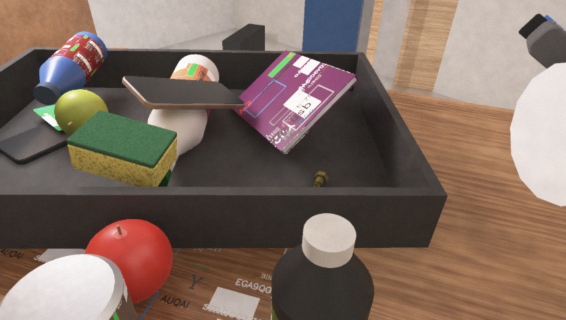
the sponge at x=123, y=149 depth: 36.8cm
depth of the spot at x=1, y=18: 68.8cm
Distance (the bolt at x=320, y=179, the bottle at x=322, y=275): 26.2cm
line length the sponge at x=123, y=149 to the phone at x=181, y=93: 14.9cm
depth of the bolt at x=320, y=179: 46.8cm
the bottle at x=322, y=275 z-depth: 21.0cm
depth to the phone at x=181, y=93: 49.2cm
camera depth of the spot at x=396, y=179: 46.6cm
